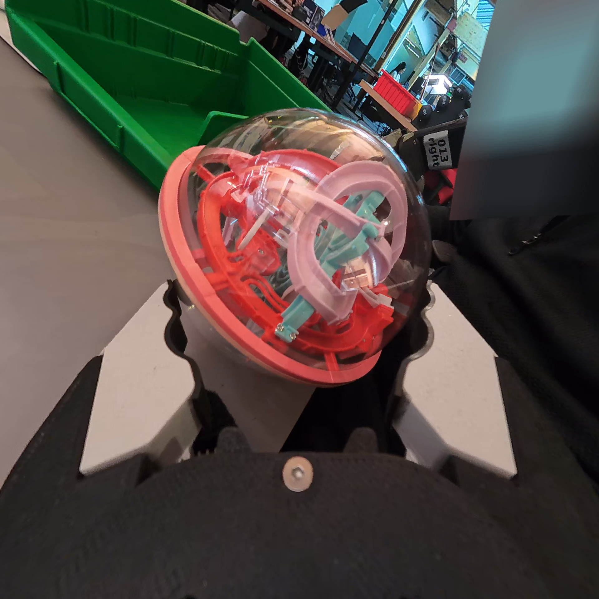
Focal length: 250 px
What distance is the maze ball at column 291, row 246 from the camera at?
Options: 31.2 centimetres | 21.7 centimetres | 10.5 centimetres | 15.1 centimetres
10.5 centimetres
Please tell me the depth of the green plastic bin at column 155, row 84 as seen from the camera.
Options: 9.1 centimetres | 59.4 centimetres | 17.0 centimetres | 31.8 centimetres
31.8 centimetres
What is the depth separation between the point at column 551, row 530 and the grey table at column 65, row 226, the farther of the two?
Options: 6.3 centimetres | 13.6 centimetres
13.6 centimetres
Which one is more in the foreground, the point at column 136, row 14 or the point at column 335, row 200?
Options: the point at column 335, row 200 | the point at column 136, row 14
the point at column 335, row 200
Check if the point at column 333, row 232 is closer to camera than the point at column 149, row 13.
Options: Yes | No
Yes
